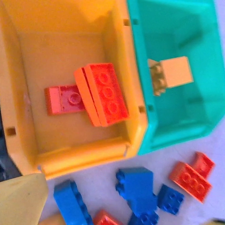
Q: Determine the vertical component, in the gripper camera image, of the orange-red brick @ (x=104, y=94)'s offset from the gripper's pointing line. [cm]
A: Up by 0.7 cm
Q: Move the jaws to point at the yellow brick @ (x=174, y=72): how far each way, in cm?
A: Right by 4.4 cm, up by 2.0 cm
Q: How far should the hand move laterally to line up with the green bin @ (x=196, y=117), in cm?
A: Right by 9.1 cm
